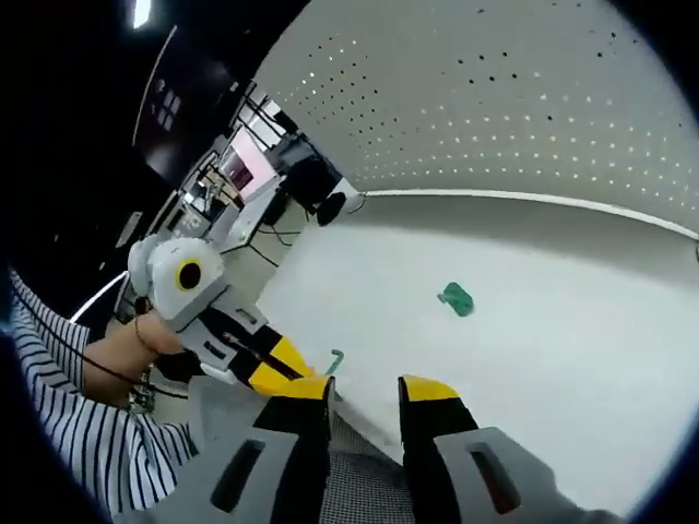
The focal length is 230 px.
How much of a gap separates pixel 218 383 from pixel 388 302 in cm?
26.5

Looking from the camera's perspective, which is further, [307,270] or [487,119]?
[307,270]

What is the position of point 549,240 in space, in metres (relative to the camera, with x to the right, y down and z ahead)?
(0.224, -0.033, 0.210)

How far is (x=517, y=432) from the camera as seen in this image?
133 mm

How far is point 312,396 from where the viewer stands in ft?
0.26

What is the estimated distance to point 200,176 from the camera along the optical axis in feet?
13.76

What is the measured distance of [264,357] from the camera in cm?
15.8

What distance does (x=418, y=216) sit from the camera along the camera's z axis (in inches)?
14.66

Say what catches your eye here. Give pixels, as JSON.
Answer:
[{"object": "hook", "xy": [336, 362]}]

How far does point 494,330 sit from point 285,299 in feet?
1.33

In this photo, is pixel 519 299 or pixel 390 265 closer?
pixel 519 299

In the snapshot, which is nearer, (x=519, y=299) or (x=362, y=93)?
(x=519, y=299)

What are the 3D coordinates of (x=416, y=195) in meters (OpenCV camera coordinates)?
(0.099, -0.135, 0.407)

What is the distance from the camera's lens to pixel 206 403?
207 mm

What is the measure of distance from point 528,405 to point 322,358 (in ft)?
0.92

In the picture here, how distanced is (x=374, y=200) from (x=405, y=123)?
0.724ft

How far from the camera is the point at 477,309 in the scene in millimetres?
231

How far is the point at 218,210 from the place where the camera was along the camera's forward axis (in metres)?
3.80
